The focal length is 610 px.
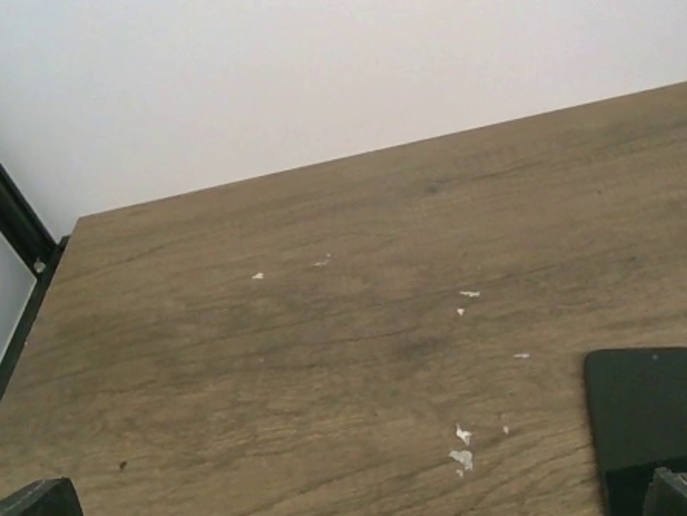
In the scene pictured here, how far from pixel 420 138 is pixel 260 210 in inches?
7.29

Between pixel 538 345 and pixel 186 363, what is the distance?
0.26 m

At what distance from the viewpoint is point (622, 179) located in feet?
1.71

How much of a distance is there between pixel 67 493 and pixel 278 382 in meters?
0.35

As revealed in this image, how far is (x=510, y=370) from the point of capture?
397 millimetres

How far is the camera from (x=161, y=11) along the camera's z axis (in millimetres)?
546

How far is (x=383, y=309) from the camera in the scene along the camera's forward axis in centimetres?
46.5

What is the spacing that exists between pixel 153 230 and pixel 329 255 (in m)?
0.20

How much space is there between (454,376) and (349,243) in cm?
17.7

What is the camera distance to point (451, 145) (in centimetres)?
62.1

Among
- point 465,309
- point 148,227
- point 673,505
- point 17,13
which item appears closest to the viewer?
point 673,505

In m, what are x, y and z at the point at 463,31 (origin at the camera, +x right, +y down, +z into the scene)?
(0.113, -0.211, 0.574)

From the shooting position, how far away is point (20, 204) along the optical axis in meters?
0.65

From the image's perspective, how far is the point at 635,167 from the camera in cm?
52.9

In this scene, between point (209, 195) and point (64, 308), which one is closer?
point (64, 308)

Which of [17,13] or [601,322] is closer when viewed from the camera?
[601,322]

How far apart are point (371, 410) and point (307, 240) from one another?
200 millimetres

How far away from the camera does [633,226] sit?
47.4 cm

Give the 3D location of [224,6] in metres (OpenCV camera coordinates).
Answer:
(-0.105, -0.220, 0.547)

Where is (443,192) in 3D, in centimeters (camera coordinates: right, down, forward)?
(9.3, -6.0, 56.4)

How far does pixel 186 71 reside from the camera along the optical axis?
58.2 centimetres

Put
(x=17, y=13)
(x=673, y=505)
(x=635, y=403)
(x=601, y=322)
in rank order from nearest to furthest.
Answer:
(x=673, y=505), (x=635, y=403), (x=601, y=322), (x=17, y=13)
